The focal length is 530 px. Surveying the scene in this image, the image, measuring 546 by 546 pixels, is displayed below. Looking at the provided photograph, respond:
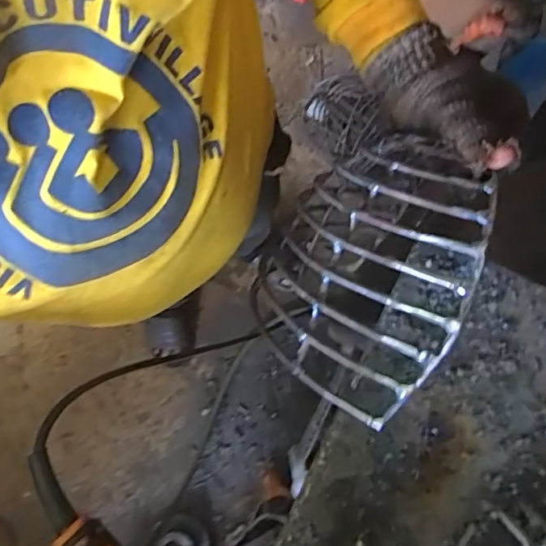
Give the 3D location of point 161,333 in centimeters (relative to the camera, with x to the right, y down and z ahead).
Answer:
(-26.0, 13.6, 124.9)

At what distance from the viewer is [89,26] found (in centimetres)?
21.2

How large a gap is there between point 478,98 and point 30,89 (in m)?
0.266

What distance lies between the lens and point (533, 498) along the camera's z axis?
37.6cm

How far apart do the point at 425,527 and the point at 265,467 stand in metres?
0.898

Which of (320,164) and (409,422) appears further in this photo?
(320,164)

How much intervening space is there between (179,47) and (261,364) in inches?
42.20

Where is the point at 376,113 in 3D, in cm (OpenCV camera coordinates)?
(23.4, -36.5, 116.7)

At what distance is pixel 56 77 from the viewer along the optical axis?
225mm

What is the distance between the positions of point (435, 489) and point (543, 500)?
0.234 ft

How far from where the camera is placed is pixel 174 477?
1.248m

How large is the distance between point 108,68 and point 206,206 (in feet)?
0.346

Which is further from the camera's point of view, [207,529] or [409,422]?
[207,529]

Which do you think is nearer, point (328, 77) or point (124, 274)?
point (124, 274)

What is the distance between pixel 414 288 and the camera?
0.389m

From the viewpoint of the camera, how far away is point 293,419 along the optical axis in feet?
4.036

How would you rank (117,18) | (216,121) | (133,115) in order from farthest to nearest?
(216,121) > (133,115) > (117,18)

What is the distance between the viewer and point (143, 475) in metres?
1.248

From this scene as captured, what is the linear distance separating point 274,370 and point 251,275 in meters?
0.228

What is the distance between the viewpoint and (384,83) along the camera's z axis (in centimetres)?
38.1

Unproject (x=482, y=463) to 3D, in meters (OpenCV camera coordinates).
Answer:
(0.144, 0.129, 0.382)

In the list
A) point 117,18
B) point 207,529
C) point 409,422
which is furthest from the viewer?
point 207,529

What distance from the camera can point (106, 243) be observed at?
28.4 cm
